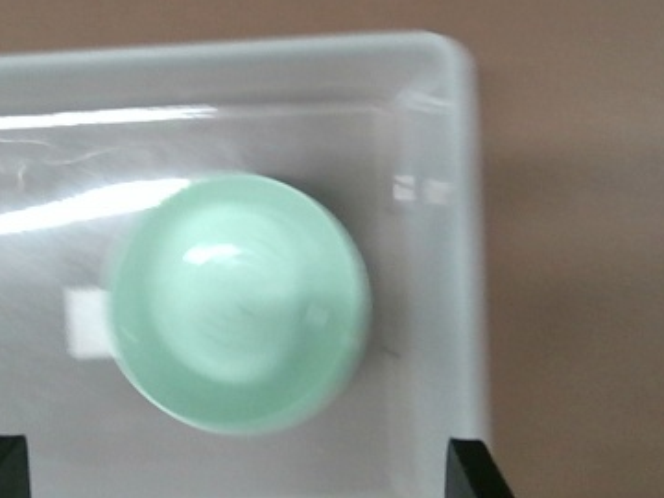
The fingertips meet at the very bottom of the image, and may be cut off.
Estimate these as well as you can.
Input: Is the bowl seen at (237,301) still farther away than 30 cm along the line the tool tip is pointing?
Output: nope
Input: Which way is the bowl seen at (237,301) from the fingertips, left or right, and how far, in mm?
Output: left 14
